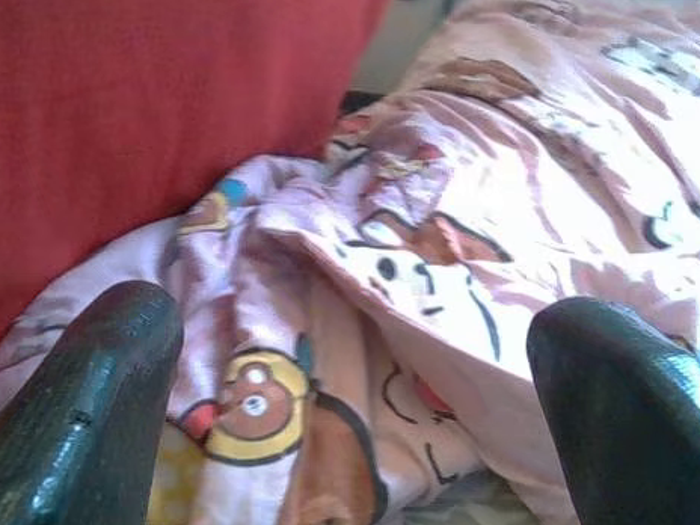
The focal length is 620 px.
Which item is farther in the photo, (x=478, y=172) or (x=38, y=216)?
(x=478, y=172)

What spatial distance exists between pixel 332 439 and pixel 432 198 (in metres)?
0.360

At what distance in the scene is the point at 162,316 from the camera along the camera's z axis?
92mm

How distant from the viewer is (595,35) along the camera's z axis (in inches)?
42.62

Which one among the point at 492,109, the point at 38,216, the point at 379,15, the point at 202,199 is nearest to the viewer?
the point at 38,216

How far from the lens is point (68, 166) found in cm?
34.8

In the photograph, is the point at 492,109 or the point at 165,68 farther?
the point at 492,109

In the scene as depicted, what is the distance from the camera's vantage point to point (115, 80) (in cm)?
34.1

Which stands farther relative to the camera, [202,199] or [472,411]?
[202,199]

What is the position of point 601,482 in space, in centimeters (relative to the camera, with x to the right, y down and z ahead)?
(3.3, 2.9, 8.1)

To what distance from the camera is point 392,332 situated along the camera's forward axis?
0.380 metres

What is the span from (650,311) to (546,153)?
0.318 metres

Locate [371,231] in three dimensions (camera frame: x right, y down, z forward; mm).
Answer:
(20, -31, 611)

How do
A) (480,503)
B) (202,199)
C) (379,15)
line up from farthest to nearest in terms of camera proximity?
(379,15)
(202,199)
(480,503)

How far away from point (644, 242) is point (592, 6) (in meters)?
0.755

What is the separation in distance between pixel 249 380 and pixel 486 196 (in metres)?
0.392

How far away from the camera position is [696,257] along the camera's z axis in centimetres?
50.2

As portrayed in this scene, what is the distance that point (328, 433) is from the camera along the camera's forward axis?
35.1 centimetres

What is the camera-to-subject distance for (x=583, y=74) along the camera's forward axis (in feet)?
3.106

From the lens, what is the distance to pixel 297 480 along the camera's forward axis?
0.331 m

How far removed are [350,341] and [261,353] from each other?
64 millimetres

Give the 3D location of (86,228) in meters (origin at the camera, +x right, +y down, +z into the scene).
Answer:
(-0.188, -0.024, 0.423)

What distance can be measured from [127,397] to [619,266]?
1.668 ft
